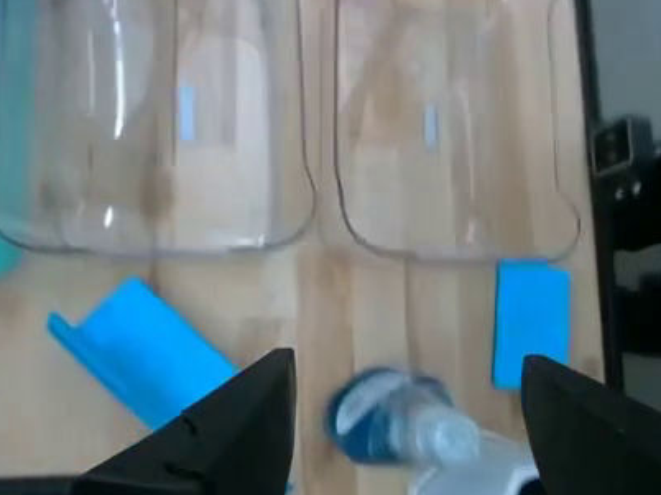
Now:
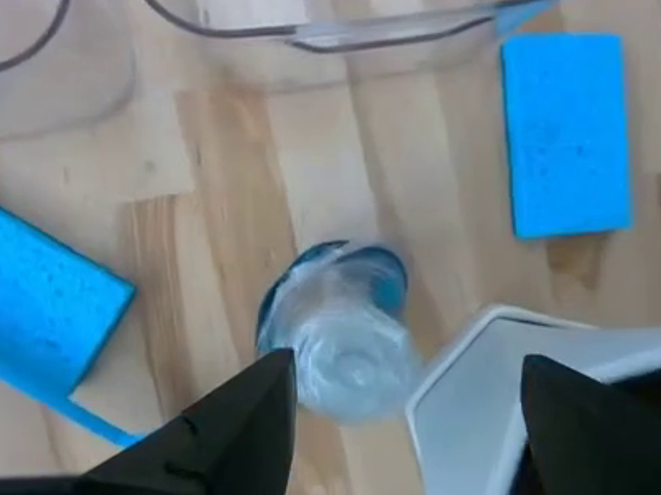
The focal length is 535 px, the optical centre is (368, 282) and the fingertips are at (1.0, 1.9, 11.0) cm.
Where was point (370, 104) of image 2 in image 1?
[414, 281]
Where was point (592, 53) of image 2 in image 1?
[551, 278]
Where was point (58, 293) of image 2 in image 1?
[190, 365]
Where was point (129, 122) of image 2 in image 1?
[263, 265]
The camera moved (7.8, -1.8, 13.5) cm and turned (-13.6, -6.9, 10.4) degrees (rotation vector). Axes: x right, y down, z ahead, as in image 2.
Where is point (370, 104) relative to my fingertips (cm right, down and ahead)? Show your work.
Same point in image 1: (414, 281)
Lens distortion: small
With the camera's turn undone = (414, 281) rotated by (13.6, 6.9, -10.4) degrees = (469, 136)
Disparity in x = 469 - 370 = 99 px
Pixels from centre = 469 - 368 = 101 px
Depth = (focal length × move right - pixels from centre × move ahead) / disparity = (535 × 7.8 - 101 × 13.5) / 99 = (4173 - 1363.5) / 99 = 2809.5 / 99 = 28.4 cm
Right of the camera = (x - centre x) × depth / focal length = (370 - 368) × 28.4 / 535 = 0.1 cm
Down from the camera = (y - centre y) × depth / focal length = (104 - 282) × 28.4 / 535 = -9.4 cm
Offset = (right, down, depth) - fingertips = (0.1, -9.4, 28.4) - (1.0, 1.9, 11.0) = (-0.9, -11.3, 17.4) cm
Between the fingers? no
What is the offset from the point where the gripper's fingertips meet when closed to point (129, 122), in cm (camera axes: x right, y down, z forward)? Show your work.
Same point in image 1: (263, 265)
Lens distortion: small
With the camera's turn undone = (263, 265) rotated by (13.6, 6.9, -10.4) degrees = (313, 150)
Disparity in x = 313 - 129 = 184 px
Pixels from centre = 313 - 368 = -55 px
Depth = (focal length × move right - pixels from centre × move ahead) / disparity = (535 × 7.8 - (-55) × 13.5) / 184 = (4173 - (-742.5)) / 184 = 4915.5 / 184 = 26.7 cm
Right of the camera = (x - centre x) × depth / focal length = (129 - 368) × 26.7 / 535 = -11.9 cm
Down from the camera = (y - centre y) × depth / focal length = (122 - 282) × 26.7 / 535 = -8.0 cm
Offset = (right, down, depth) - fingertips = (-11.9, -8.0, 26.7) - (1.0, 1.9, 11.0) = (-12.9, -9.9, 15.7) cm
Between the fingers? no
